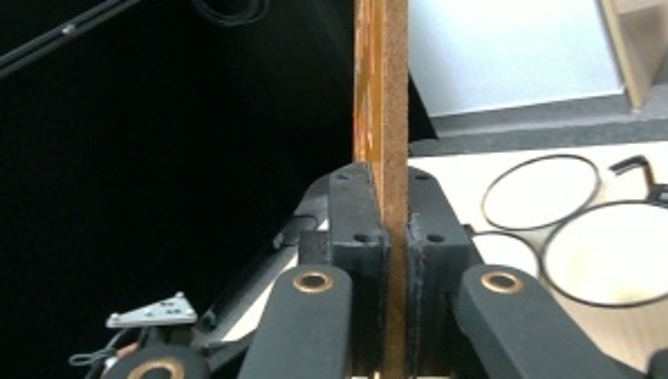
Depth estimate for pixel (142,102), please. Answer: Estimated at 1.33 m.
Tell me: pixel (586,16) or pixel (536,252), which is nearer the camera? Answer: It looks like pixel (536,252) is nearer.
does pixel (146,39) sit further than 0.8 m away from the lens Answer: Yes.
